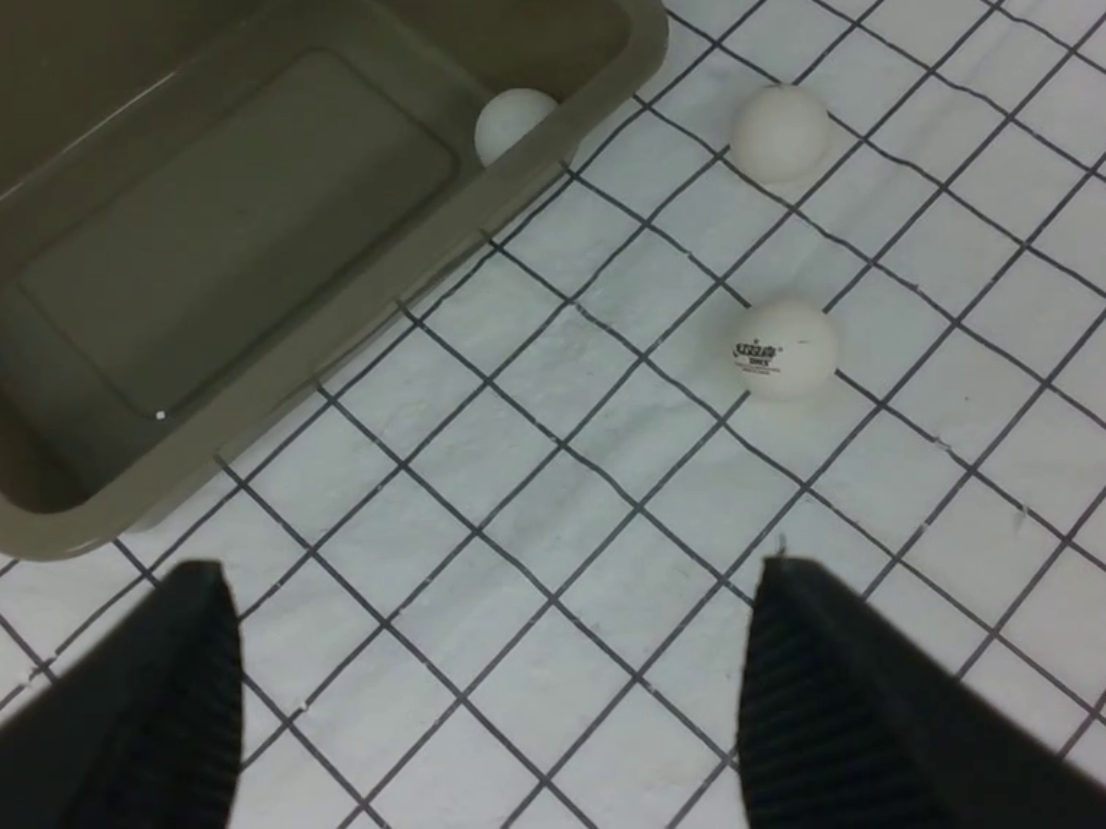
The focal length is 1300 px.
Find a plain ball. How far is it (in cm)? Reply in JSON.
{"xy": [778, 133], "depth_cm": 54.3}
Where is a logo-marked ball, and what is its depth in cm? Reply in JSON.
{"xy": [781, 344], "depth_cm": 47.4}
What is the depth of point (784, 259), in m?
0.53
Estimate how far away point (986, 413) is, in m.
0.50
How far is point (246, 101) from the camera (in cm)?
59.0
